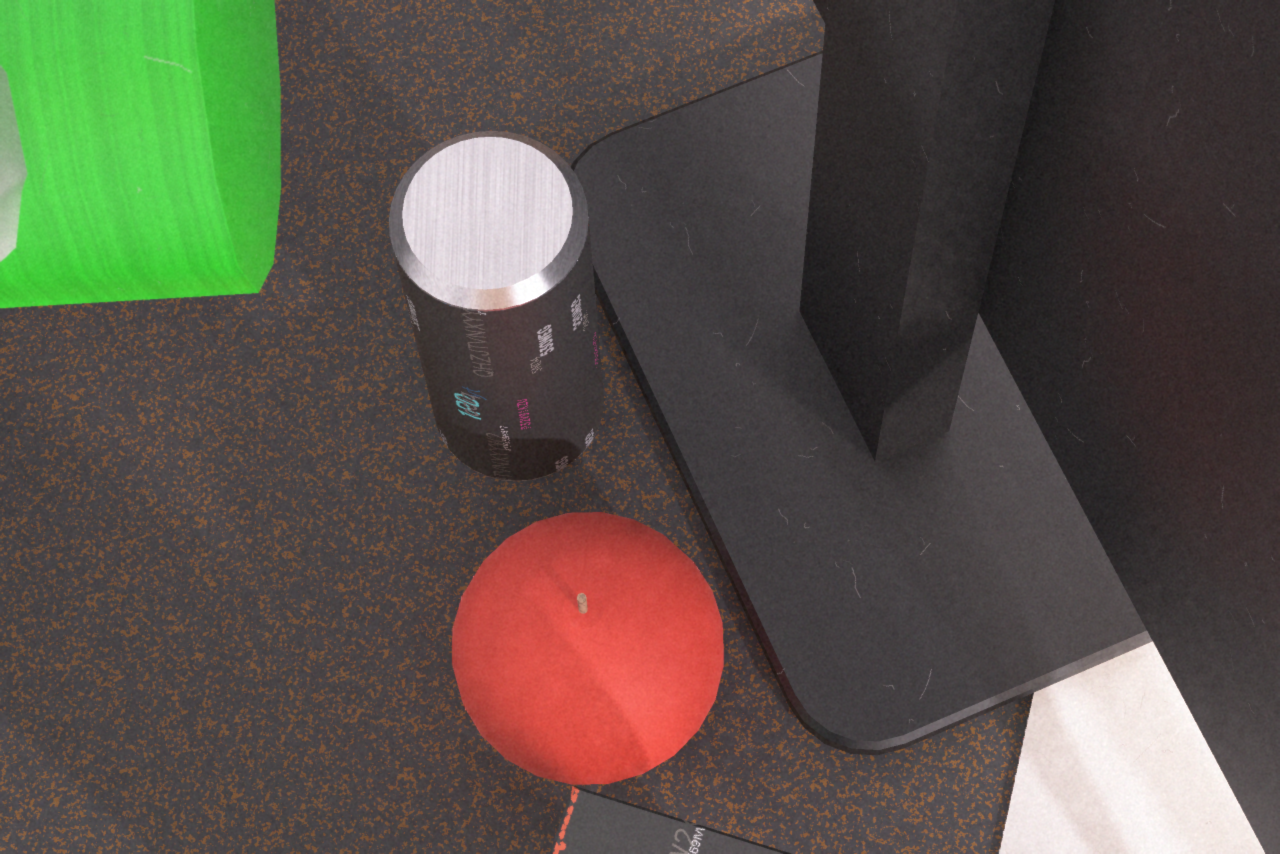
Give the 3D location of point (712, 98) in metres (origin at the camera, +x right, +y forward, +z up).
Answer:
(0.023, 0.827, 0.106)

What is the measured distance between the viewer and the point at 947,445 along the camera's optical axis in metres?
0.780

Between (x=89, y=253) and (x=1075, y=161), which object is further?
(x=1075, y=161)

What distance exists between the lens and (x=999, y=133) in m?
0.602

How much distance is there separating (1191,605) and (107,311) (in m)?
0.367

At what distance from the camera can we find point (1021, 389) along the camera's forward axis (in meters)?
0.697

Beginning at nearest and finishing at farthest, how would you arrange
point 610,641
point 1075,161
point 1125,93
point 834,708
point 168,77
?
point 168,77 < point 1125,93 < point 1075,161 < point 610,641 < point 834,708

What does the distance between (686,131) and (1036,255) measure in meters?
0.209

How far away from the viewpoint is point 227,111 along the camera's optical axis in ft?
1.304

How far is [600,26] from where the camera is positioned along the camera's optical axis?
2.797ft

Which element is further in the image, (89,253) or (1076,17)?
(1076,17)

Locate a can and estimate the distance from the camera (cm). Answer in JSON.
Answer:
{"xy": [502, 301], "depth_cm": 67.1}

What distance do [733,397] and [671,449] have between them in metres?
0.025

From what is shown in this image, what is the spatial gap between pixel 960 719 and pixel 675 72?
23.8 centimetres

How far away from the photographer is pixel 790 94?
82.7 cm

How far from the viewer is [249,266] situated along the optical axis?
41.1cm

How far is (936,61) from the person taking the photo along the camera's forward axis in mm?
564

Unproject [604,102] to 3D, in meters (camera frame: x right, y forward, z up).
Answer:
(-0.012, 0.842, 0.106)
